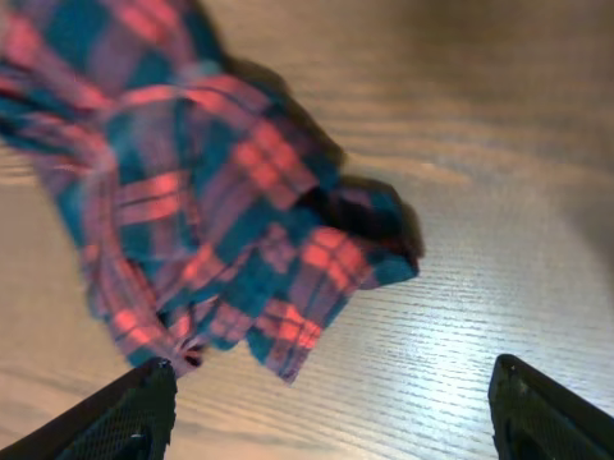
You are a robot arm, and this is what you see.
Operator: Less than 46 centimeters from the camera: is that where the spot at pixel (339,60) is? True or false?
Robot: true
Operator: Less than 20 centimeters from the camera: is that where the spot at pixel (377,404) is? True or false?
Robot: false
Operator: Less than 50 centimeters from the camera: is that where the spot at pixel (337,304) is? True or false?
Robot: true
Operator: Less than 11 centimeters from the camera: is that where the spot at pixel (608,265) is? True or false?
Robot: false
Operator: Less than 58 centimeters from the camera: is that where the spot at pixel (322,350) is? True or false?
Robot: true
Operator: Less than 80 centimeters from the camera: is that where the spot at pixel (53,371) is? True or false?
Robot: true
